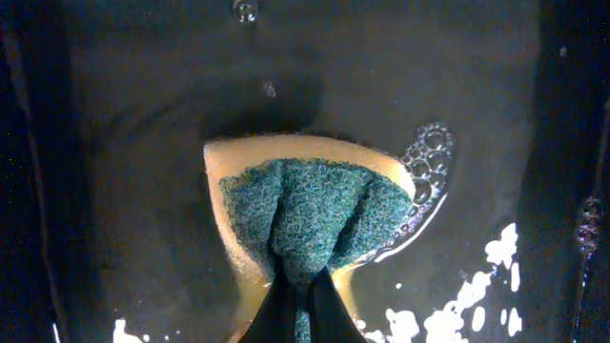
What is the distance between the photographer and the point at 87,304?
0.327ft

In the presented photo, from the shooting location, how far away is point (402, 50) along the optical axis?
0.096m

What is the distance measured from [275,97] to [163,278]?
6.7cm

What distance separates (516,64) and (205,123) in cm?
10.2

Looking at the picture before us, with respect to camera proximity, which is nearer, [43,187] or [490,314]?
[43,187]

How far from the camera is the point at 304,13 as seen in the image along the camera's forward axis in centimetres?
9.1

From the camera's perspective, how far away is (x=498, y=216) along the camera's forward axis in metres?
0.111

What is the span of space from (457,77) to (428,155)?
0.027 metres

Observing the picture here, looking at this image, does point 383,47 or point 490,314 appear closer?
point 383,47

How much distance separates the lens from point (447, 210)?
10.4 cm

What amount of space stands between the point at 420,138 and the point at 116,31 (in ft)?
0.313

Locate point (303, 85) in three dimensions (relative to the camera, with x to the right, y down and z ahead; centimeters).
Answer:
(-0.1, -2.6, 9.2)

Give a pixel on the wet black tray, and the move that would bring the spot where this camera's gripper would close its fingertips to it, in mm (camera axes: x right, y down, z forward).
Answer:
[125,143], offset (-53, -42, -3)

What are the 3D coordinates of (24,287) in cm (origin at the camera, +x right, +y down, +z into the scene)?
(-8.8, 3.6, 9.6)

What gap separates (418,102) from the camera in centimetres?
9.7

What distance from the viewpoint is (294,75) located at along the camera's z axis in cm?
9.1

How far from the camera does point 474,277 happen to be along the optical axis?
0.112 m
